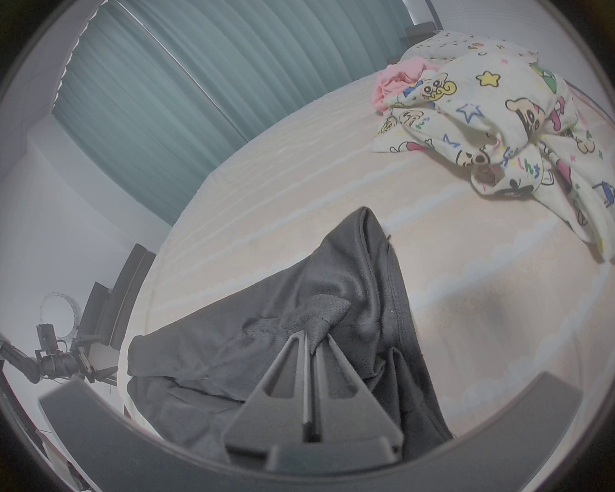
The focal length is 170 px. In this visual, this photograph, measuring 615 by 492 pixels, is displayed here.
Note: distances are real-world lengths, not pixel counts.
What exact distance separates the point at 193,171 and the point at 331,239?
6.435 ft

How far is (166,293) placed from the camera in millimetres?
364

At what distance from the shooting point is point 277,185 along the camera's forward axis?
32.2 centimetres

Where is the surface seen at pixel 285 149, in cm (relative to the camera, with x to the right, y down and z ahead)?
(-6.1, -27.2, 43.7)

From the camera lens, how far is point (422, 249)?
0.399 ft

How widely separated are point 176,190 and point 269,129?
1475 mm

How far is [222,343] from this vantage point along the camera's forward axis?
157mm

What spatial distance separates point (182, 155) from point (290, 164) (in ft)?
5.589

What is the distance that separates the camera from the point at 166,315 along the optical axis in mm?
303

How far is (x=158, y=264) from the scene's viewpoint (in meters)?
0.596

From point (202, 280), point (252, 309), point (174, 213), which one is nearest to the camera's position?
point (252, 309)

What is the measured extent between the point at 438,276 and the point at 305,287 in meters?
0.104

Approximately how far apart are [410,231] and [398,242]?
15 mm

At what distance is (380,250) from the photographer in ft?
0.389

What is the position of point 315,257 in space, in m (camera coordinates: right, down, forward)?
(0.006, 0.010, 0.143)

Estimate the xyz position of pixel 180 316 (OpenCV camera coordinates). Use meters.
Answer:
(-0.240, 0.133, 0.259)

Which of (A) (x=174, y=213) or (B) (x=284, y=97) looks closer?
(B) (x=284, y=97)

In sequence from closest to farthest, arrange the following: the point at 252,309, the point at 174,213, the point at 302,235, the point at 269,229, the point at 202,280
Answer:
the point at 252,309
the point at 302,235
the point at 269,229
the point at 202,280
the point at 174,213

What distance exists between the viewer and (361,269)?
11.2 cm

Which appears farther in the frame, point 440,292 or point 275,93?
point 275,93

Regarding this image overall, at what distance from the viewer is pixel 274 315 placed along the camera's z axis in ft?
0.471

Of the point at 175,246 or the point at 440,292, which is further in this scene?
the point at 175,246

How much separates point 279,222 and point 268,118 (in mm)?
1381
